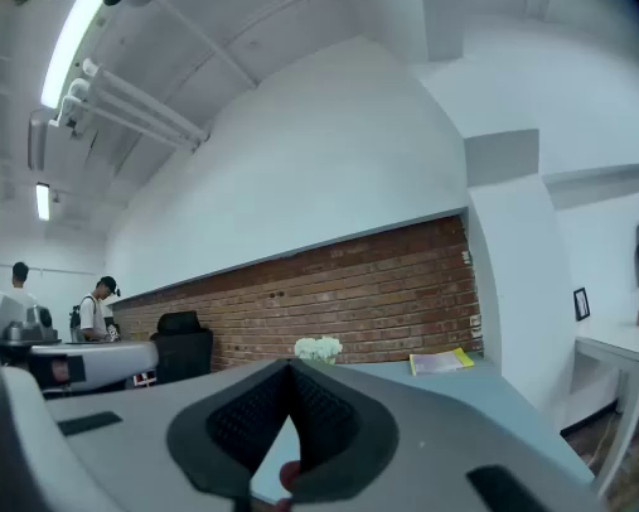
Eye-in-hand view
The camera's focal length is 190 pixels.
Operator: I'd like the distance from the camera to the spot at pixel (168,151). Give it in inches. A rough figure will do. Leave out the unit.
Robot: 73
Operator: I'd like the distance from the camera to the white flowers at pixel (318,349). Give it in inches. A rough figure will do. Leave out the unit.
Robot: 19
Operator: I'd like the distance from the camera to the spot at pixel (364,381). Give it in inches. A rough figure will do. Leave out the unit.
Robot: 3
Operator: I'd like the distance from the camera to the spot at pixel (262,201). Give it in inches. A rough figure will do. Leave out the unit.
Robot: 46
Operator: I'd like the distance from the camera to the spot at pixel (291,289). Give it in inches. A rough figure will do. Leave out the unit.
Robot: 45
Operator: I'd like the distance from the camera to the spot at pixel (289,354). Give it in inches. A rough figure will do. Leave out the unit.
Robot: 43
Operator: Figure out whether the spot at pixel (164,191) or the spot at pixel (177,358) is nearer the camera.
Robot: spot at pixel (177,358)
